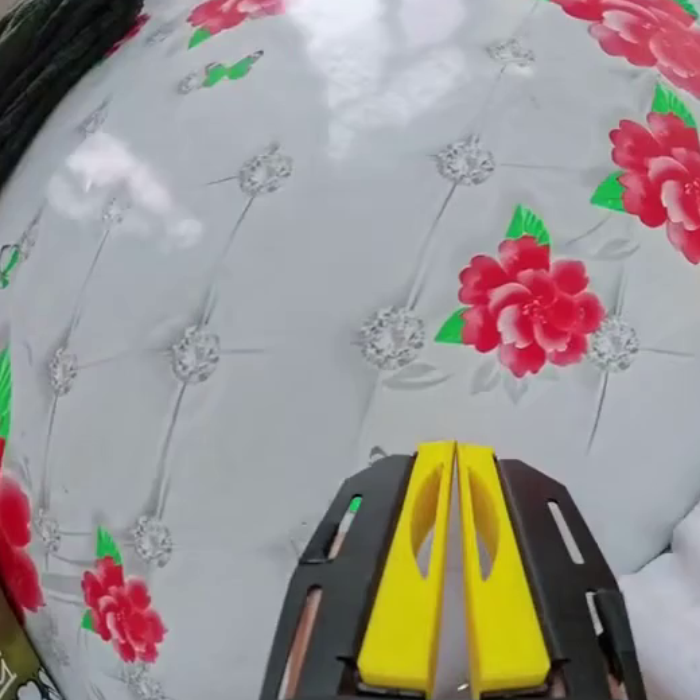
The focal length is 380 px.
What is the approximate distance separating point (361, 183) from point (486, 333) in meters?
0.119

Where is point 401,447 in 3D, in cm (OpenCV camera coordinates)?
(2.6, 5.0, 19.2)

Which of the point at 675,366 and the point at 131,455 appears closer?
the point at 675,366

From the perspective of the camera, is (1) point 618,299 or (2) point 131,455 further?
(2) point 131,455

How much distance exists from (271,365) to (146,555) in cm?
15.2

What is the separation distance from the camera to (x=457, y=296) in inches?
8.00

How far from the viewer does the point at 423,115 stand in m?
0.232

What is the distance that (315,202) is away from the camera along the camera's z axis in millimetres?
232

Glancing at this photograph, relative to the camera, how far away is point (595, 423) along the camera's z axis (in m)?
0.172

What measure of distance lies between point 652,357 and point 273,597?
0.265 m

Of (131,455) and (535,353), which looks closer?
(535,353)

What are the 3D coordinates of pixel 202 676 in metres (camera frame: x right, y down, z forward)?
(-0.119, 0.203, 0.188)

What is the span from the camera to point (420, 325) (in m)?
0.204

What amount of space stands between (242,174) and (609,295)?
242 mm

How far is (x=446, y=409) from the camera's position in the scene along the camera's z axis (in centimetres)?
19.2

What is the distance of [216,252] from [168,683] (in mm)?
291

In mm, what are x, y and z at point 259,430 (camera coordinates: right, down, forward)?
(-52, 42, 211)

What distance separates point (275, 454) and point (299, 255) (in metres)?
0.113

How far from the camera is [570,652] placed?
0.142 feet

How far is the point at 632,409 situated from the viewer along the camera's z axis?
0.169 meters

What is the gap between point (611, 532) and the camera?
0.514 ft
